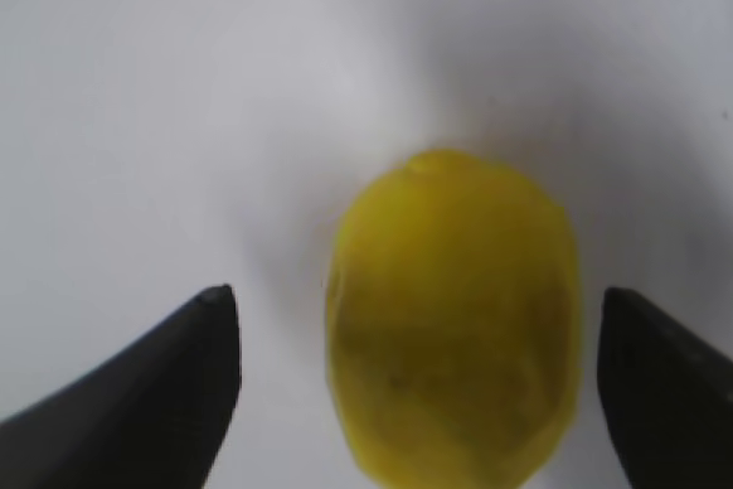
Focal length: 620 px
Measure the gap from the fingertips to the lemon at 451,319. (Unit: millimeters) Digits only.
15
